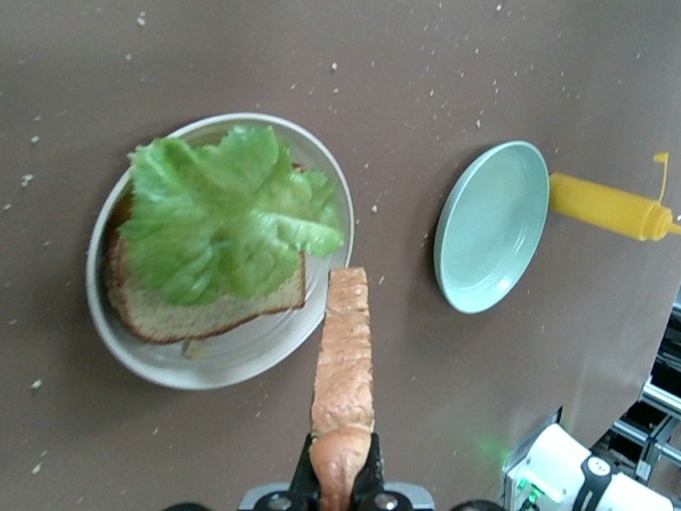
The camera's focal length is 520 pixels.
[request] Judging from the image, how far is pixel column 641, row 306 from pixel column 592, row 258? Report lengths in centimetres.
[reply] 44 centimetres
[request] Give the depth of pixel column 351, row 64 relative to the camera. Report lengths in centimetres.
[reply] 40 centimetres
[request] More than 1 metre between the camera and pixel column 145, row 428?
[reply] no
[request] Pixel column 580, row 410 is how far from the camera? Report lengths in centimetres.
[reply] 112 centimetres
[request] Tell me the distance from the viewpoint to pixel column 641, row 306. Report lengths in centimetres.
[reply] 118 centimetres
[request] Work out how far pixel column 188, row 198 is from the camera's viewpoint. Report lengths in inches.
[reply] 12 inches
